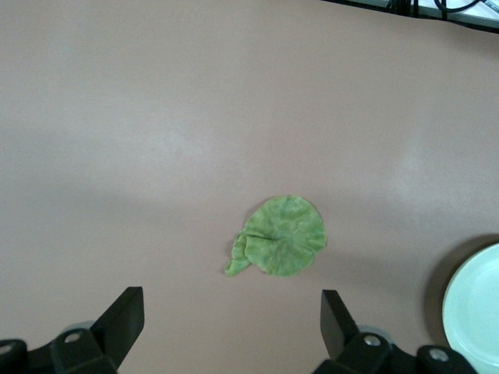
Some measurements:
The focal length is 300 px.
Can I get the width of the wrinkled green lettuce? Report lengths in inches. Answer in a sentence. I'd estimate 4.8 inches.
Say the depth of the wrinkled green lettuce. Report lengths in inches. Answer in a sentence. It's about 16.3 inches away.
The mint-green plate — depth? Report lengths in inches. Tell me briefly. 15.9 inches, roughly.
